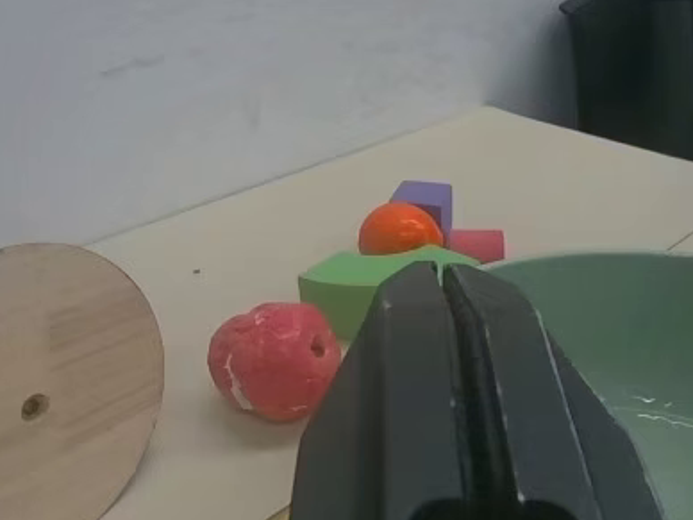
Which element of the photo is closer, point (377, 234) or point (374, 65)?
point (377, 234)

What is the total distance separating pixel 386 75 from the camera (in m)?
0.811

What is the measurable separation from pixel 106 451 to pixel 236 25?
470 mm

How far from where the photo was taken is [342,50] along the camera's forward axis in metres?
0.769

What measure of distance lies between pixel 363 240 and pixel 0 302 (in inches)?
10.46

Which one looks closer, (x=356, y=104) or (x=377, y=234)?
(x=377, y=234)

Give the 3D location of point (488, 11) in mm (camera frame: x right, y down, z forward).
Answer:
(178, -313, 866)

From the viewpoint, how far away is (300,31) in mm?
733

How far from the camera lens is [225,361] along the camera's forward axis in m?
0.383

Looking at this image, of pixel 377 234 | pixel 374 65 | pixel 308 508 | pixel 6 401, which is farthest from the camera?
pixel 374 65

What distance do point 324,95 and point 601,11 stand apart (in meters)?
0.438

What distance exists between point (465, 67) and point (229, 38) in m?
0.321

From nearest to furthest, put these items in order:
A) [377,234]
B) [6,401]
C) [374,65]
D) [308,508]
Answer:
[308,508]
[6,401]
[377,234]
[374,65]

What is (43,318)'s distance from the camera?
0.311 meters

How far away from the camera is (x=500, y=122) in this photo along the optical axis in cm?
87.3

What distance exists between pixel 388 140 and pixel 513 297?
783mm

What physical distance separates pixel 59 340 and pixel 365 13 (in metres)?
0.564

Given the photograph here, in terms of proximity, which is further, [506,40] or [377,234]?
[506,40]

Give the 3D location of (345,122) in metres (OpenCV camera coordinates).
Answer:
(0.000, -0.158, 0.804)

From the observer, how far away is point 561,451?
6.1 centimetres

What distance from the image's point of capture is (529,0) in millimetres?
897

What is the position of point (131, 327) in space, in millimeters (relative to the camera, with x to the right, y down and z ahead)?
(-106, 33, 355)

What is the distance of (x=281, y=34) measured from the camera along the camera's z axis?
722mm
